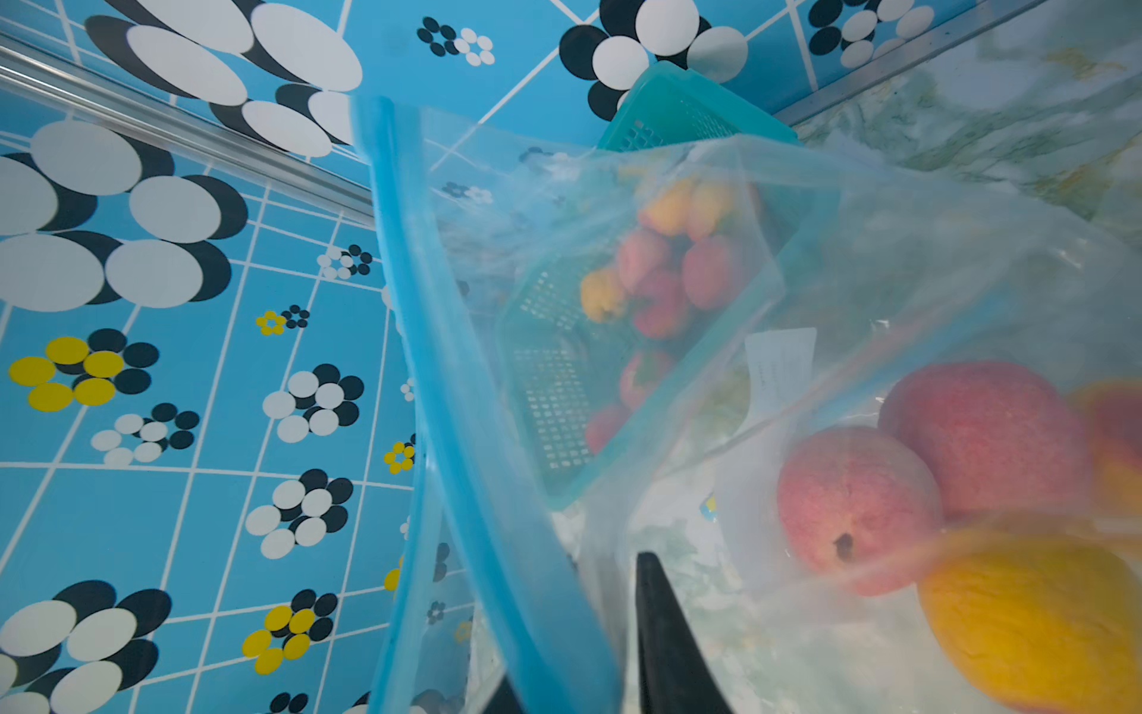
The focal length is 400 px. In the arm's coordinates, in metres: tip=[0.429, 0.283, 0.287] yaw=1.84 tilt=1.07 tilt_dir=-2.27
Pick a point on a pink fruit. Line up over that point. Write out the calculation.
Pink fruit: at (858, 494)
Where the gripper would land: (614, 574)
Gap right in the image ≈ 0.014 m
Gap up in the image ≈ 0.020 m
Image right, in the arm's axes = (cos(yaw), sin(yaw)) = (cos(1.84), sin(1.84)) = (-0.266, 0.964)
Image up, in the arm's axes = (-sin(yaw), cos(yaw)) = (-0.964, -0.266)
Move = gap right × image right + gap up × image up = 0.014 × (-0.266, 0.964) + 0.020 × (-0.964, -0.266) = (-0.023, 0.008) m
Goal = tip + move = (0.429, 0.283) + (-0.023, 0.008) = (0.406, 0.291) m
Distance to move = √((-0.023)² + 0.008²) = 0.024 m
Lined up to begin with (within 0.02 m)? 0.024 ≥ 0.02, so no
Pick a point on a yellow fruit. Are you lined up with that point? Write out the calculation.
Yellow fruit: at (1032, 606)
Where the gripper would land: (614, 574)
Gap right in the image ≈ 0.066 m
Gap up in the image ≈ -0.020 m
Image right, in the arm's axes = (cos(yaw), sin(yaw)) = (cos(1.84), sin(1.84)) = (-0.266, 0.964)
Image up, in the arm's axes = (-sin(yaw), cos(yaw)) = (-0.964, -0.266)
Move = gap right × image right + gap up × image up = 0.066 × (-0.266, 0.964) + (-0.020) × (-0.964, -0.266) = (0.002, 0.069) m
Goal = tip + move = (0.429, 0.283) + (0.002, 0.069) = (0.431, 0.352) m
Distance to move = √(0.002² + 0.069²) = 0.069 m
Lined up (within 0.02 m)? 0.069 ≥ 0.02, so no
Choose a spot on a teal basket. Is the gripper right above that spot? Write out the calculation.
Teal basket: at (668, 105)
Where the gripper would land: (614, 574)
Gap right in the image ≈ -0.089 m, ignoring height (the point only appears right of the landing spot because of the viewpoint)
Gap up in the image ≈ 0.365 m
Image right, in the arm's axes = (cos(yaw), sin(yaw)) = (cos(1.84), sin(1.84)) = (-0.266, 0.964)
Image up, in the arm's axes = (-sin(yaw), cos(yaw)) = (-0.964, -0.266)
Move = gap right × image right + gap up × image up = -0.089 × (-0.266, 0.964) + 0.365 × (-0.964, -0.266) = (-0.328, -0.183) m
Goal = tip + move = (0.429, 0.283) + (-0.328, -0.183) = (0.101, 0.100) m
Distance to move = √((-0.328)² + (-0.183)²) = 0.376 m
Lined up (within 0.02 m)? 0.376 ≥ 0.02, so no
